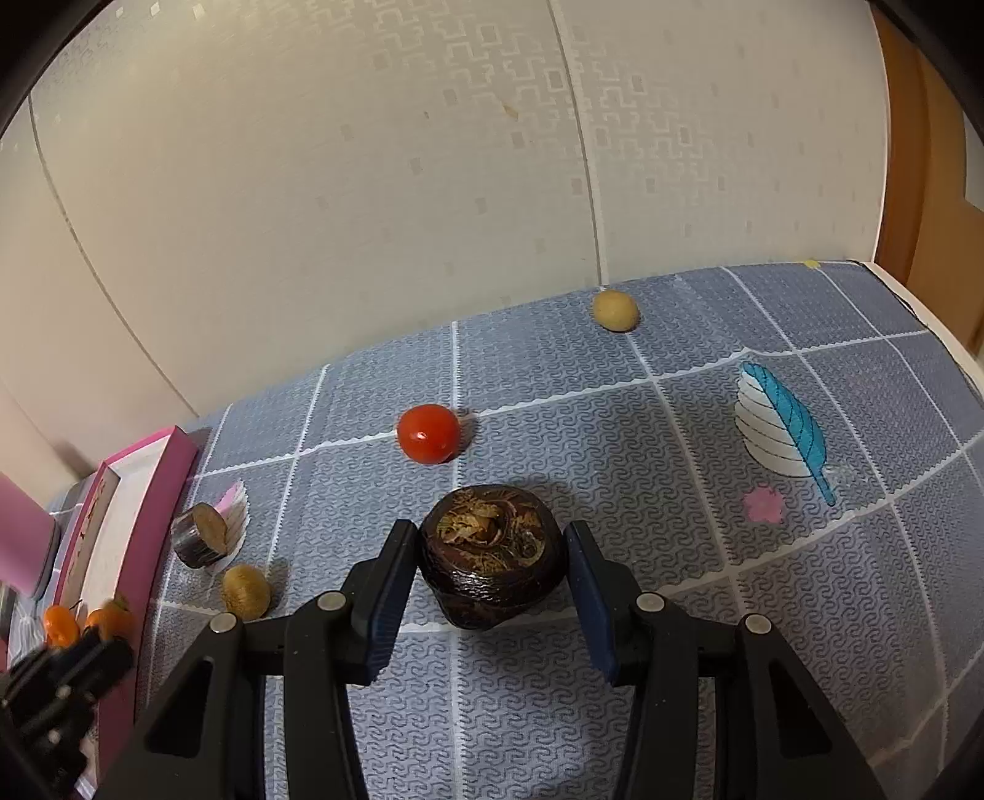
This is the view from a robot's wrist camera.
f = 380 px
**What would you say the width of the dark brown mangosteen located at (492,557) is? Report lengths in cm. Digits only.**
4.4

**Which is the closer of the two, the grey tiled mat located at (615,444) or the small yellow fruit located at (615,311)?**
grey tiled mat

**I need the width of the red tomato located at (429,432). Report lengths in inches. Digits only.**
1.2

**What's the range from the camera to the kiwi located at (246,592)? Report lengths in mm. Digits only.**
131

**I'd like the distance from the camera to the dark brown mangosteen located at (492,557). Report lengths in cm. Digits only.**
10.3

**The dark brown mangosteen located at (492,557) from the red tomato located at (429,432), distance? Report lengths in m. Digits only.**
0.076

